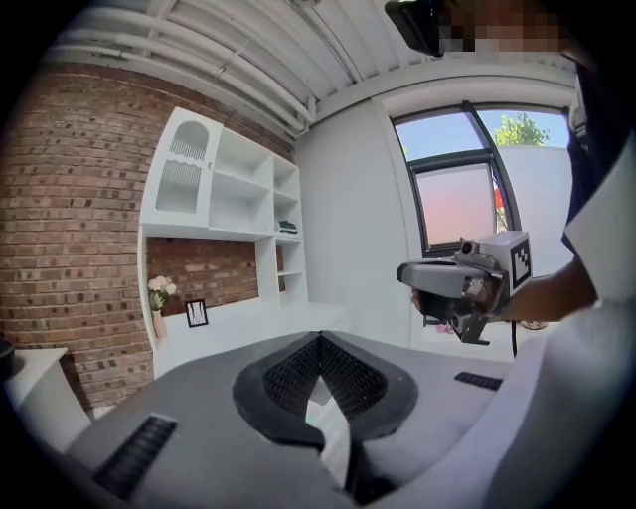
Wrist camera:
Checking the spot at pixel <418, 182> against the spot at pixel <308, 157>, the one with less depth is the spot at pixel <418, 182>.
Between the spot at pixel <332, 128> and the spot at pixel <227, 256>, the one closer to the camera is the spot at pixel <227, 256>.
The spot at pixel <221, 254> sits 95 cm from the camera.
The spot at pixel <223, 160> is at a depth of 91 cm.
